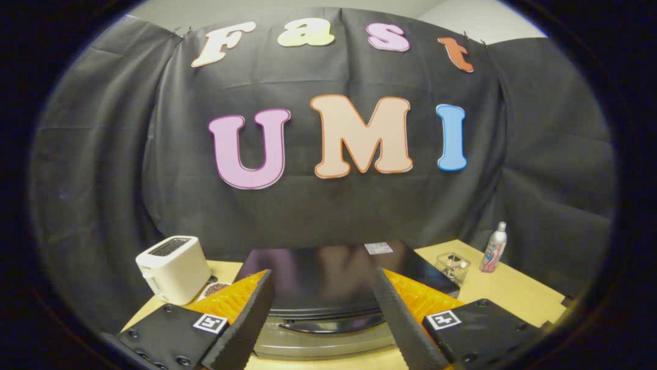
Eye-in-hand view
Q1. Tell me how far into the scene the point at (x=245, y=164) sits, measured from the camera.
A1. 633 mm

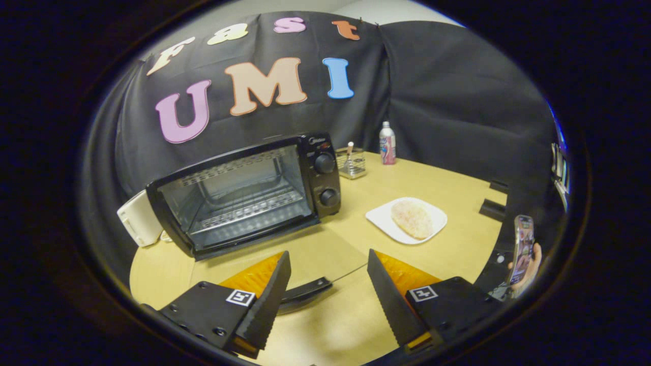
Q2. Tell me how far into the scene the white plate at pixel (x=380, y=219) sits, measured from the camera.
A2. 318 mm

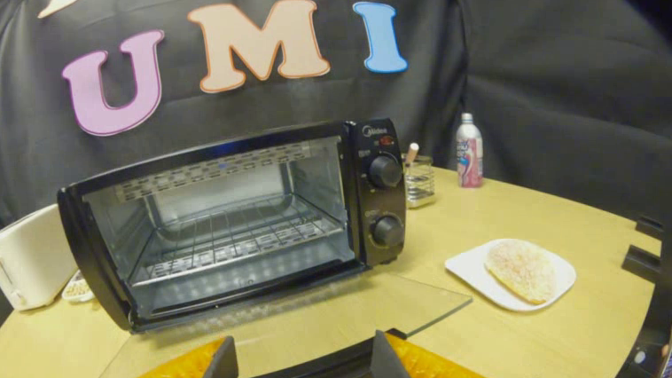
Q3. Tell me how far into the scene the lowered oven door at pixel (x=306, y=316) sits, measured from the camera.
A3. 262 mm

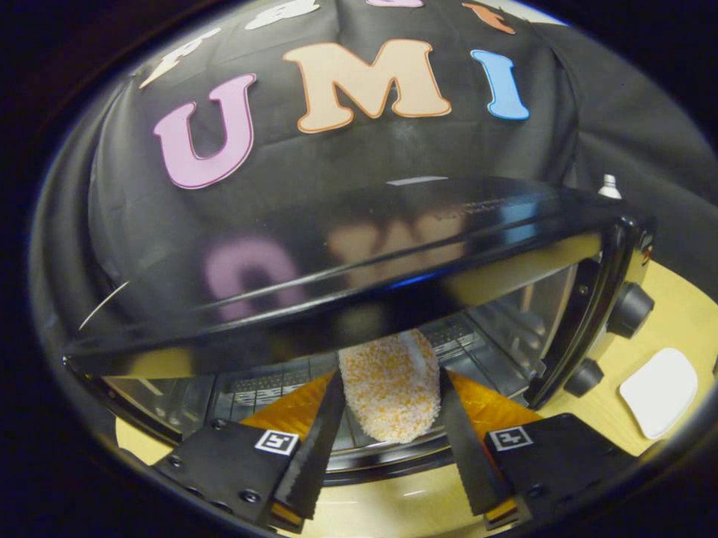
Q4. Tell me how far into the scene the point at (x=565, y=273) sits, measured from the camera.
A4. 88 mm

